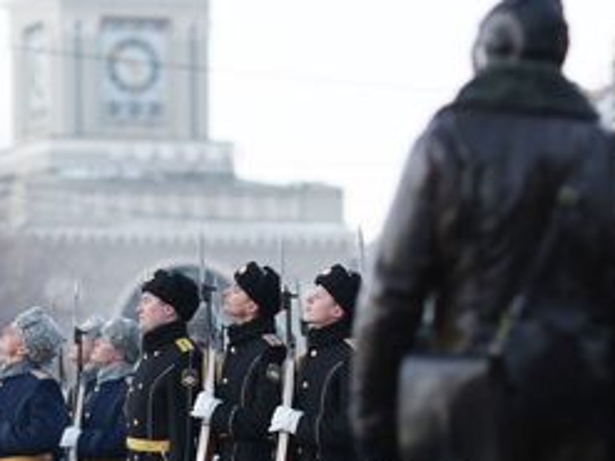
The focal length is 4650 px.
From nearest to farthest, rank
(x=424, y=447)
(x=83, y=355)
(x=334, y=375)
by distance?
(x=424, y=447) < (x=334, y=375) < (x=83, y=355)

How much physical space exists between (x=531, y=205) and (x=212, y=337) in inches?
423

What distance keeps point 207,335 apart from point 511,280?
1096cm

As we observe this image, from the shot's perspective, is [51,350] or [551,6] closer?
[551,6]

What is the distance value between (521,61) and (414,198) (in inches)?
20.9

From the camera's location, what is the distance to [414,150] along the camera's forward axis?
1165 cm

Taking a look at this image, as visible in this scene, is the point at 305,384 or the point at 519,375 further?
the point at 305,384

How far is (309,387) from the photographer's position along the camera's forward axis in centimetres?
1960

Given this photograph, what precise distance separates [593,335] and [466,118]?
2.09 feet

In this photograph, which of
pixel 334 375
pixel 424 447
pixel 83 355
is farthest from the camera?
pixel 83 355

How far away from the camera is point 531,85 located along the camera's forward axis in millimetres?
11773

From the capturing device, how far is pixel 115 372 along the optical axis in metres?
22.9

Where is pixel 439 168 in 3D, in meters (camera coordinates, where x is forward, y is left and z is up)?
(11.54, -0.33, 0.15)

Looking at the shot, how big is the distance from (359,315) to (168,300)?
935cm

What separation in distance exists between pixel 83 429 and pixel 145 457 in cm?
162

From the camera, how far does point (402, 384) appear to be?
11.5m

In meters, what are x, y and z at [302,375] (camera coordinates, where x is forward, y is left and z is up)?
(19.77, 0.02, -0.61)

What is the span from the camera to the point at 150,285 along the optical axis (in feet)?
69.5

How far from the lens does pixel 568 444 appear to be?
37.7 feet

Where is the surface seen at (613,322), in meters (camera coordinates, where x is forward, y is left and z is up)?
(11.63, -0.76, -0.23)

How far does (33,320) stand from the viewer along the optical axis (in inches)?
865

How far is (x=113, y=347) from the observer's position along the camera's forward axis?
76.0 ft

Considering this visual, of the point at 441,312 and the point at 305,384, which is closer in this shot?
the point at 441,312
